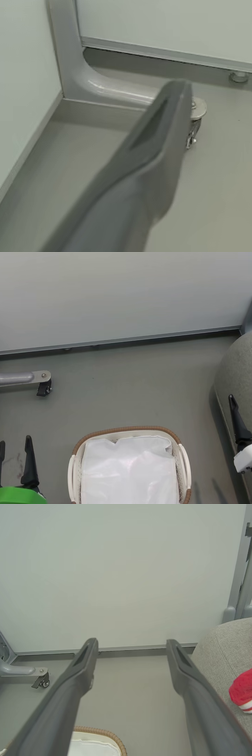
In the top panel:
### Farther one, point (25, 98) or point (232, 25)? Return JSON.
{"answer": "point (232, 25)"}

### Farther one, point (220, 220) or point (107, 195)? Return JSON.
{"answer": "point (220, 220)"}

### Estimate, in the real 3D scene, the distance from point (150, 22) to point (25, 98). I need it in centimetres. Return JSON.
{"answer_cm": 24.3}

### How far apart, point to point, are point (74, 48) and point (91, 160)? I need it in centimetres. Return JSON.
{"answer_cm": 17.2}

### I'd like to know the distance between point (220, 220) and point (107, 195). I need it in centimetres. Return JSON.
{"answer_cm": 54.6}

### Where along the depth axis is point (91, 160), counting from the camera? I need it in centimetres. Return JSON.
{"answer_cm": 68.1}

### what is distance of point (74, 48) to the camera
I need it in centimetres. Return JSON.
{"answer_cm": 61.0}

